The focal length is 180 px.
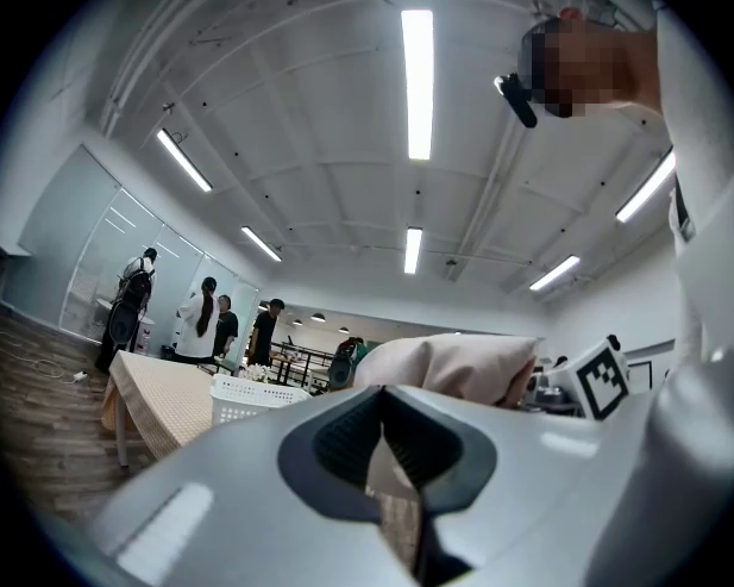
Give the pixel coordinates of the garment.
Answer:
(450, 363)

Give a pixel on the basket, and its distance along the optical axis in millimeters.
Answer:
[252, 399], 560 millimeters

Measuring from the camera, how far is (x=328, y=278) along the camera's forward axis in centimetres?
487.3

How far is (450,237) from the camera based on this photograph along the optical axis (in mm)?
3351

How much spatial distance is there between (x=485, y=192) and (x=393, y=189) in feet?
4.795

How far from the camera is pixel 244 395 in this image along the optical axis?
0.543 m

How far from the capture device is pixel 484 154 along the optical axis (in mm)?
1688

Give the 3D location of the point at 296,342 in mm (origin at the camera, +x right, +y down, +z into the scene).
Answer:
(-2331, 1610, 5637)

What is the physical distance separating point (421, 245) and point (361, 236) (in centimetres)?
142.0

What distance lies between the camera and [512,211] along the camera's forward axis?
89.20 inches

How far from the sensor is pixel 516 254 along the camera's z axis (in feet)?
10.020

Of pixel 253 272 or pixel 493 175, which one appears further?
pixel 253 272

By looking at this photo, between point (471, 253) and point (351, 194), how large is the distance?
2.594m

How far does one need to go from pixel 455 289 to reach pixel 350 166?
3.636 metres

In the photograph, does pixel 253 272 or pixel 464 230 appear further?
pixel 253 272

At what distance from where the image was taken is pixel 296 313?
583.8 centimetres

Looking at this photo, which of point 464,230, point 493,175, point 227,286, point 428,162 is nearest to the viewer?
point 493,175

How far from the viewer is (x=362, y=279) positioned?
4723mm

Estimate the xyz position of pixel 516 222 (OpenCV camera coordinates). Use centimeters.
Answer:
(256.7, -125.1, 241.1)
